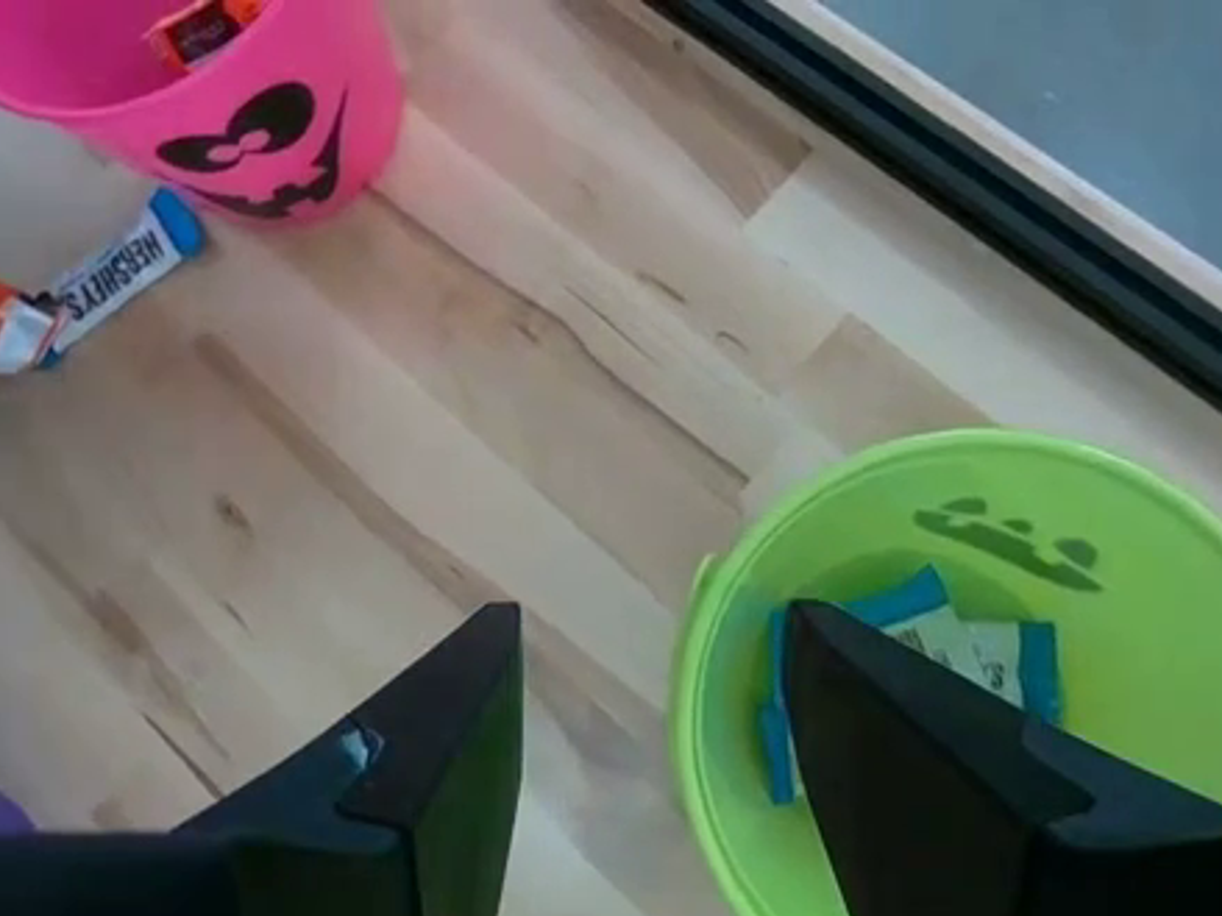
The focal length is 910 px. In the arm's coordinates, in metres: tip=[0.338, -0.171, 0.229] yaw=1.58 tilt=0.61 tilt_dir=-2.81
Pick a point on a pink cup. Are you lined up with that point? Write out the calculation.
Pink cup: at (265, 129)
Going straight down, the gripper lands at: (756, 680)
Gap right in the picture ≈ -0.159 m
Gap up in the picture ≈ 0.188 m
Picture right, in the arm's axes = (cos(yaw), sin(yaw)) = (cos(1.58), sin(1.58)) = (-0.009, 1.000)
Picture up, in the arm's axes = (-sin(yaw), cos(yaw)) = (-1.000, -0.009)
Move = gap right · picture right + gap up · picture up = -0.159 · (-0.009, 1.000) + 0.188 · (-1.000, -0.009) = (-0.187, -0.161) m
New position = tip + move = (0.338, -0.171) + (-0.187, -0.161) = (0.151, -0.332) m
Distance to move = √((-0.187)² + (-0.161)²) = 0.247 m
Lined up (within 0.02 m)? 0.247 ≥ 0.02, so no
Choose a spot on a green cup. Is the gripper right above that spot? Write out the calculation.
Green cup: at (1061, 538)
Going straight down, the gripper lands at: (756, 680)
Gap right in the picture ≈ 0.091 m
Gap up in the picture ≈ 0.039 m
Picture right, in the arm's axes = (cos(yaw), sin(yaw)) = (cos(1.58), sin(1.58)) = (-0.009, 1.000)
Picture up, in the arm's axes = (-sin(yaw), cos(yaw)) = (-1.000, -0.009)
Move = gap right · picture right + gap up · picture up = 0.091 · (-0.009, 1.000) + 0.039 · (-1.000, -0.009) = (-0.040, 0.091) m
New position = tip + move = (0.338, -0.171) + (-0.040, 0.091) = (0.298, -0.080) m
Distance to move = √((-0.040)² + 0.091²) = 0.099 m
Lined up (within 0.02 m)? 0.099 ≥ 0.02, so no
